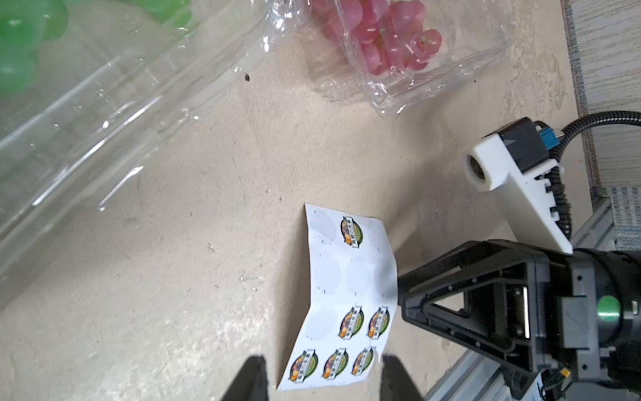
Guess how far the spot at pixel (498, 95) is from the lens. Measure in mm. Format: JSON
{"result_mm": 382}
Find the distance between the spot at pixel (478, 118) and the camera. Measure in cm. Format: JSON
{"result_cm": 35.5}
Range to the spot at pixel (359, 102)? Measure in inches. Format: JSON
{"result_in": 10.2}
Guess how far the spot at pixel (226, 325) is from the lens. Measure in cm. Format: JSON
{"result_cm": 20.1}
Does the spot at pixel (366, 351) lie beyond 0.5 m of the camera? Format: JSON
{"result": false}
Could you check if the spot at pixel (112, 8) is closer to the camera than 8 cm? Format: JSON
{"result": false}
